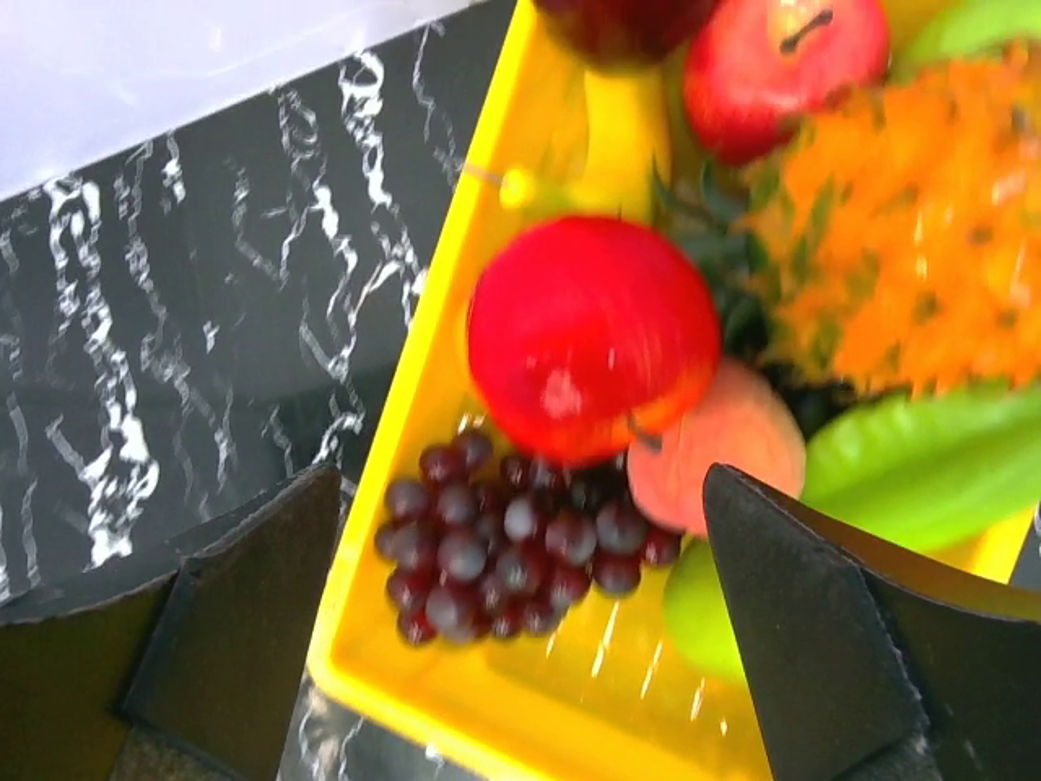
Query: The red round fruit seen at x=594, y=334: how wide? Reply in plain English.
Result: Measured across, the red round fruit seen at x=594, y=334 comes to 75 mm.
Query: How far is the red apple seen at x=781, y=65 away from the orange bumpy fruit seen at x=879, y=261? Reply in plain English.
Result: The direct distance between the red apple and the orange bumpy fruit seen at x=879, y=261 works out to 109 mm.
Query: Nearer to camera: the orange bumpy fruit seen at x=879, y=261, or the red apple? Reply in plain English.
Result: Weighing the orange bumpy fruit seen at x=879, y=261 against the red apple for camera distance, the nearer is the orange bumpy fruit.
